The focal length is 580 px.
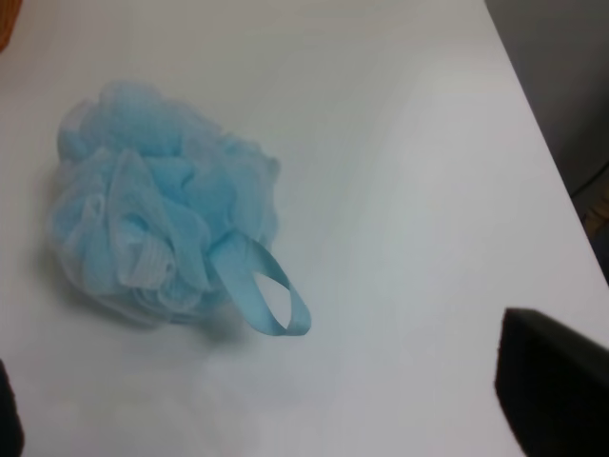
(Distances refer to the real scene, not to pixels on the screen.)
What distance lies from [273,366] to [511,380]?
0.190 m

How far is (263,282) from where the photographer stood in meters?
0.317

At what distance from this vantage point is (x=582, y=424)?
0.091 meters

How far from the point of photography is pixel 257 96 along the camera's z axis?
15.69 inches

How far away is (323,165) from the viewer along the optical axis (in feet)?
1.223

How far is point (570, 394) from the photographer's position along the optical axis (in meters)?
0.094

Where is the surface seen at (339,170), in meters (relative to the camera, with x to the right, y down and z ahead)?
(0.023, -0.035, 0.373)

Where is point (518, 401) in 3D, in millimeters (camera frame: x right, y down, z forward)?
(39, 32, 107)

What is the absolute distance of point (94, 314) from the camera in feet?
0.936

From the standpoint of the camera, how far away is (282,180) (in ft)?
1.170

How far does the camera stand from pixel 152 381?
0.273 meters

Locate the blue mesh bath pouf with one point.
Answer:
[156, 228]

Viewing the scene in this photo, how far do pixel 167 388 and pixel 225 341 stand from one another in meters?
0.035
